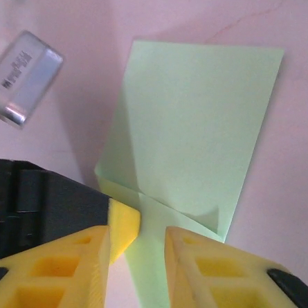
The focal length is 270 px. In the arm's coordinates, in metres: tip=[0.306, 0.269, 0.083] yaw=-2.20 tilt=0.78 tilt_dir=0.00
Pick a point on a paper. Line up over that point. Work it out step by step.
Paper: at (197, 114)
Where the gripper would land: (200, 216)
Error right in the picture ≈ 0.000 m
Error up in the picture ≈ 0.059 m
Picture right, in the arm's axes = (cos(yaw), sin(yaw)) = (cos(-2.20), sin(-2.20)) = (-0.589, -0.808)
Picture up, in the arm's axes = (-sin(yaw), cos(yaw)) = (0.808, -0.589)
Move = error right × picture right + error up × picture up = 0.000 × (-0.589, -0.808) + 0.059 × (0.808, -0.589) = (0.048, -0.035) m
Goal = tip + move = (0.306, 0.269) + (0.048, -0.035) = (0.354, 0.234) m
Length of the move = √(0.048² + (-0.035)²) = 0.059 m
Already lined up (within 0.02 m)? 0.059 ≥ 0.02, so no
